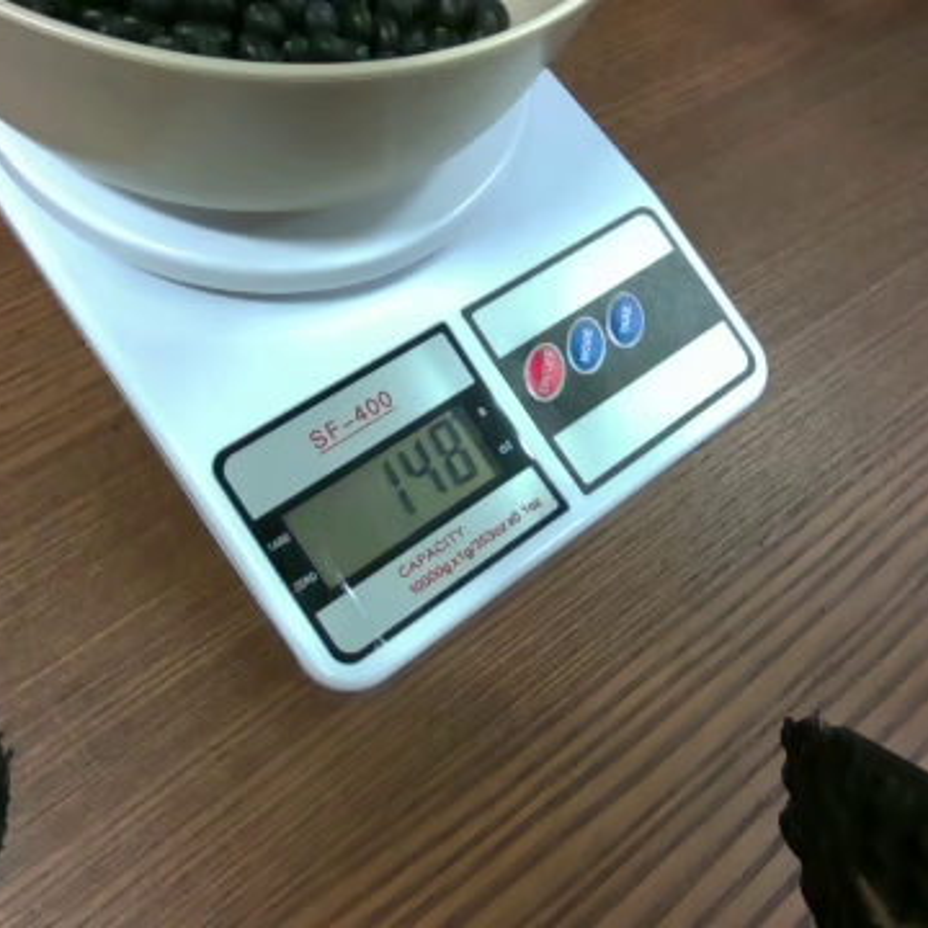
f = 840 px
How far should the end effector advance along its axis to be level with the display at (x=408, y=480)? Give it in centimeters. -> 10.5
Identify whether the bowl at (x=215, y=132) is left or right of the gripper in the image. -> left
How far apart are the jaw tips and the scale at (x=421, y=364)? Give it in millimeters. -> 124
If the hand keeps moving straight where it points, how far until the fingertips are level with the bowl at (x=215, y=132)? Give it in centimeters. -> 7.7
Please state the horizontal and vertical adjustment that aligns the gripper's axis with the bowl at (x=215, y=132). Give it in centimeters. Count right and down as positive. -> [-3.3, -6.1]
